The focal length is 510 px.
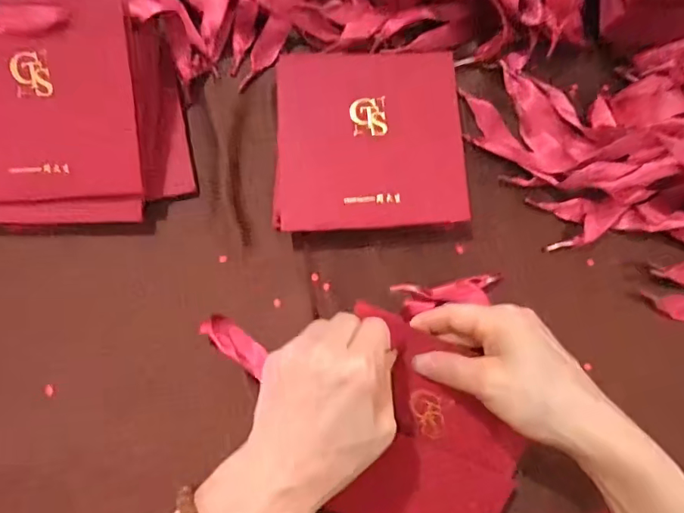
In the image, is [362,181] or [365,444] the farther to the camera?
[362,181]

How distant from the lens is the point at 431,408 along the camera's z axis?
33.6 centimetres

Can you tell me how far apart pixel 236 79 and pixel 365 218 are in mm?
171

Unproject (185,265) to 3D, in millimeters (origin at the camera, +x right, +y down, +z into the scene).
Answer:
(-120, 7, 396)

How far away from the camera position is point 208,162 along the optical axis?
0.413 metres

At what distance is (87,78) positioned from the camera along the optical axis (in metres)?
0.367

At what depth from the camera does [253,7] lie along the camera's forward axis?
0.426 metres

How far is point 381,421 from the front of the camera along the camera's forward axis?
0.271 meters

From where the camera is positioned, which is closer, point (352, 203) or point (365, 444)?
point (365, 444)

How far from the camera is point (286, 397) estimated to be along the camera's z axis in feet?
0.877

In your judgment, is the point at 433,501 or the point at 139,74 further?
the point at 139,74

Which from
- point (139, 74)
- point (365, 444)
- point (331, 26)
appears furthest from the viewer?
point (331, 26)

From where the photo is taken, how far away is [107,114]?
1.212ft

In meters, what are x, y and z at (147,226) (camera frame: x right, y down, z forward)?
(-0.149, -0.023, 0.398)

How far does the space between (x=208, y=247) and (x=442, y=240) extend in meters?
0.180

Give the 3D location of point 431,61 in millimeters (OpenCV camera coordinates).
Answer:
(71, -154, 402)

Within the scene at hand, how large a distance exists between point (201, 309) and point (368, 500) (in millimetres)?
184

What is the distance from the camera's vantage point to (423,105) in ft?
1.290

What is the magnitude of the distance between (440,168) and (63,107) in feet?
0.906

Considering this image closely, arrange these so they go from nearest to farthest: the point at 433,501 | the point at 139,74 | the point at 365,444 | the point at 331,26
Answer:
the point at 365,444 < the point at 433,501 < the point at 139,74 < the point at 331,26

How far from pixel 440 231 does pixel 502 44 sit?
176mm

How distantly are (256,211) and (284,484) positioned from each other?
8.30 inches

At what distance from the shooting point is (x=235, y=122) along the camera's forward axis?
1.392 ft
